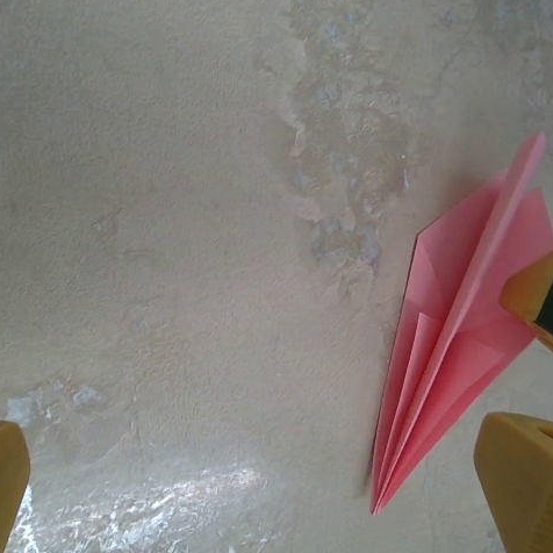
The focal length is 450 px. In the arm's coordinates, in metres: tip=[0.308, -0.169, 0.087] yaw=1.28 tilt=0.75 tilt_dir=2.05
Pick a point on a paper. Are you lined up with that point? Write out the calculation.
Paper: at (458, 338)
Where the gripper would land if lowered straight down: (129, 378)
Error right in the image ≈ 0.175 m
Error up in the image ≈ 0.004 m
Image right, in the arm's axes = (cos(yaw), sin(yaw)) = (cos(1.28), sin(1.28)) = (0.287, 0.958)
Image up, in the arm's axes = (-sin(yaw), cos(yaw)) = (-0.958, 0.287)
Move = error right * image right + error up * image up = 0.175 * (0.287, 0.958) + 0.004 * (-0.958, 0.287) = (0.046, 0.169) m
Target = tip + move = (0.308, -0.169) + (0.046, 0.169) = (0.354, 0.000) m
Distance to move = sqrt(0.046^2 + 0.169^2) = 0.175 m
Lined up (within 0.02 m)? 0.175 >= 0.02, so no
